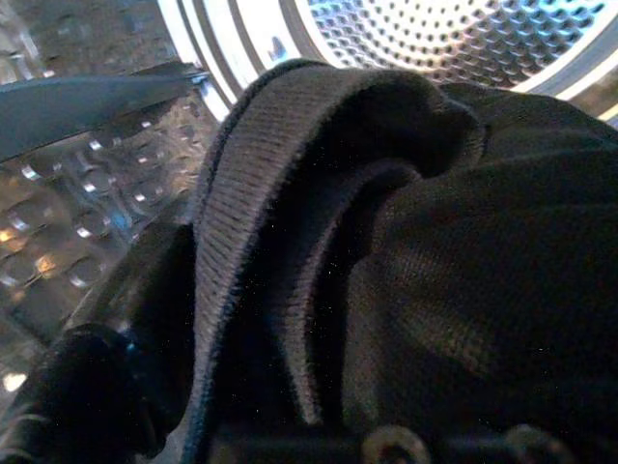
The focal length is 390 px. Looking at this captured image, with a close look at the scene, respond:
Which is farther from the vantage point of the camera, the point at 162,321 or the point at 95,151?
the point at 95,151

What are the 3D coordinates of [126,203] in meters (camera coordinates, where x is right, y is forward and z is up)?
(-0.155, 0.328, 0.019)

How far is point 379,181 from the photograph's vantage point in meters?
0.063

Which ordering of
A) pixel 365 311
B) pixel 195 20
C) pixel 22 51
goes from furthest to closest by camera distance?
1. pixel 195 20
2. pixel 22 51
3. pixel 365 311

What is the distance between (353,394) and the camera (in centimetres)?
5.3

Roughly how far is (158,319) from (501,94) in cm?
9.5

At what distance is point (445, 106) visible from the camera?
7.4cm

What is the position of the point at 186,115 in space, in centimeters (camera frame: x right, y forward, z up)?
(-14.0, 44.4, 12.6)

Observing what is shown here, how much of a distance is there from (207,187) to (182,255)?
0.042 ft

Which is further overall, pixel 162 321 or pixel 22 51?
pixel 22 51

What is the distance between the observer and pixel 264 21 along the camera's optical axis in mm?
433

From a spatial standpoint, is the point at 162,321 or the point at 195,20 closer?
the point at 162,321

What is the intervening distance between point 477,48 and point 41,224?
0.401m

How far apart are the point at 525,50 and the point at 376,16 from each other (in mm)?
152

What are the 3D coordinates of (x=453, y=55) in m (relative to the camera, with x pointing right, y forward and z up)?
(0.144, 0.390, 0.171)

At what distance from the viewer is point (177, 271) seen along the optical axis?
0.065 meters

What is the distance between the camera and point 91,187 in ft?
1.016

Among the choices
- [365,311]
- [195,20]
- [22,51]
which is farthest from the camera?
[195,20]

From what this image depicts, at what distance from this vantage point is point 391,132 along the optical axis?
0.072 m

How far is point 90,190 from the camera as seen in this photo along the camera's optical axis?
30.7 cm

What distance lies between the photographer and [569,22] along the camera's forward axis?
1.129ft
